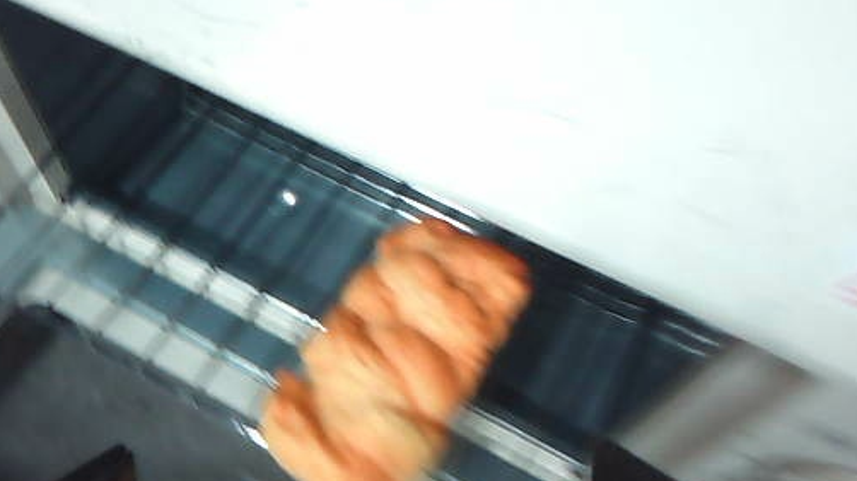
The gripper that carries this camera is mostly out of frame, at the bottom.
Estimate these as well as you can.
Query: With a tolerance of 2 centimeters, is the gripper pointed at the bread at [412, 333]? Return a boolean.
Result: False
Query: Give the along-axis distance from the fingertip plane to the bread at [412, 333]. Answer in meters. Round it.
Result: 0.11 meters.
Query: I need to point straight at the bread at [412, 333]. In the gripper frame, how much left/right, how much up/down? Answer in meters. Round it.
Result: Right: 0.01 meters, down: 0.03 meters.
